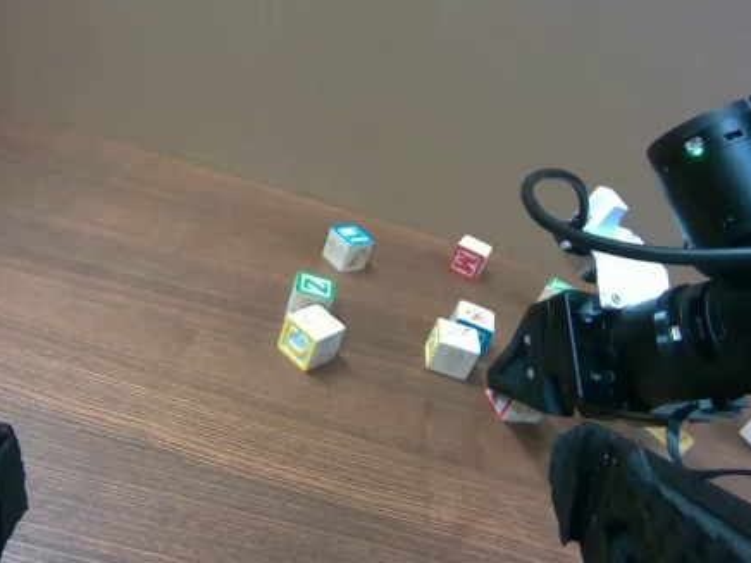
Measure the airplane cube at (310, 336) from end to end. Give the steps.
Physical size ~ 4.2 cm
Edge pixels: (286, 316), (333, 356)
Apparent size = sqrt((333 - 286)**2 + (356 - 316)**2) = 62 px
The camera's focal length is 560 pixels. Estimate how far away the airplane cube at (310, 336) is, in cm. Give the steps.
Distance = focal length * physical size / apparent size = 560 * 4.2 / 62 = 37.9 cm
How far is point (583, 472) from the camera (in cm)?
9.2
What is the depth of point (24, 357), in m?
0.32
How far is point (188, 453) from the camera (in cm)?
29.6
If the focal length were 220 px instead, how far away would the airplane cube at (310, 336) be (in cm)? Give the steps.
Distance = focal length * physical size / apparent size = 220 * 4.2 / 62 = 14.9 cm
